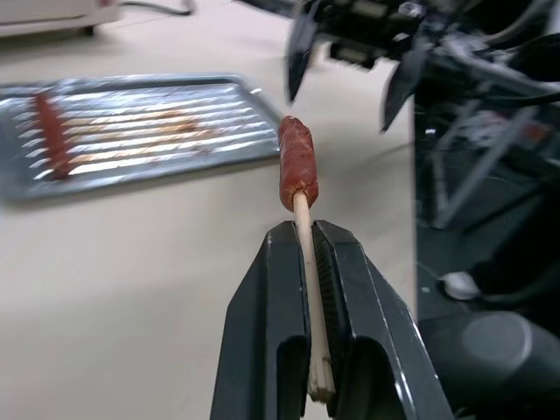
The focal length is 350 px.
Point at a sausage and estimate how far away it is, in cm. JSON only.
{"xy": [298, 168], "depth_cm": 12.5}
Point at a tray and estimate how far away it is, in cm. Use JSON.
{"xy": [135, 127], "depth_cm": 27.1}
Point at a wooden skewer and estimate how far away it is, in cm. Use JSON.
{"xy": [319, 384], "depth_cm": 6.3}
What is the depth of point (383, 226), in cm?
26.1
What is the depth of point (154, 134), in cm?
26.9
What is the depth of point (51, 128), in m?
0.242
